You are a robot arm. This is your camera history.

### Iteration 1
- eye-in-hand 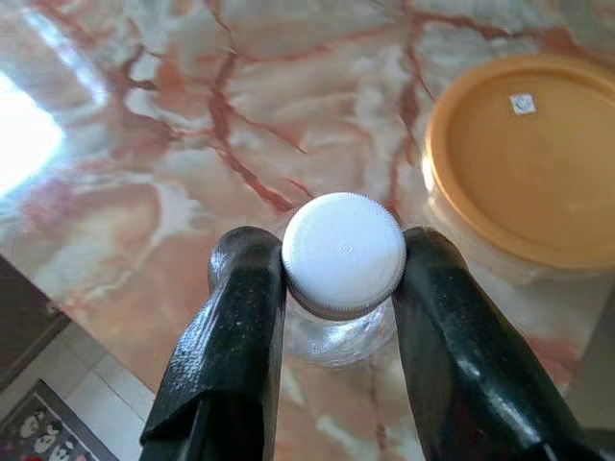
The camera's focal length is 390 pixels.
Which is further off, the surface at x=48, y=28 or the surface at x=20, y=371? surface at x=20, y=371
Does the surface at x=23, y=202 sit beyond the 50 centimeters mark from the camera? nope

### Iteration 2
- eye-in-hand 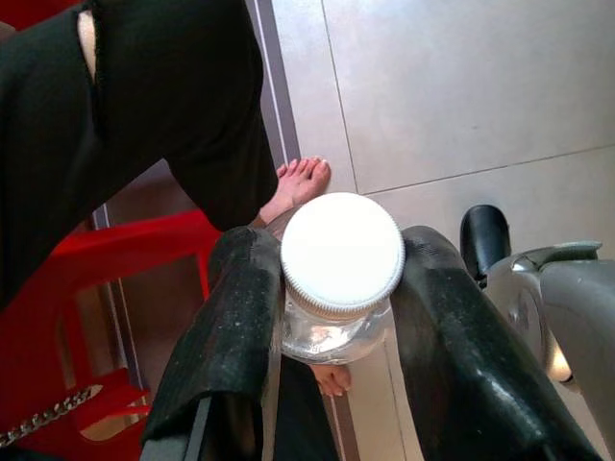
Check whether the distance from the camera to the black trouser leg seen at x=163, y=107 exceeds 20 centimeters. yep
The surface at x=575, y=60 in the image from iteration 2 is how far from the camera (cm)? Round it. 58
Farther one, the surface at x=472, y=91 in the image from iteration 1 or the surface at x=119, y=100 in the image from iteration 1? surface at x=119, y=100 in the image from iteration 1
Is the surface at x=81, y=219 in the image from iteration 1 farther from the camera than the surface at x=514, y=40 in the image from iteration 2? nope
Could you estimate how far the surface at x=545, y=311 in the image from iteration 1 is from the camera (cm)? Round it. 21
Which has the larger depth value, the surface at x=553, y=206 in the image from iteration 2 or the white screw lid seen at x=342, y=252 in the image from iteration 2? surface at x=553, y=206 in the image from iteration 2
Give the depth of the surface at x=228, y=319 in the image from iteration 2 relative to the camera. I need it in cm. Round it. 6
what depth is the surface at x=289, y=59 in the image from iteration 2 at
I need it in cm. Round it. 69
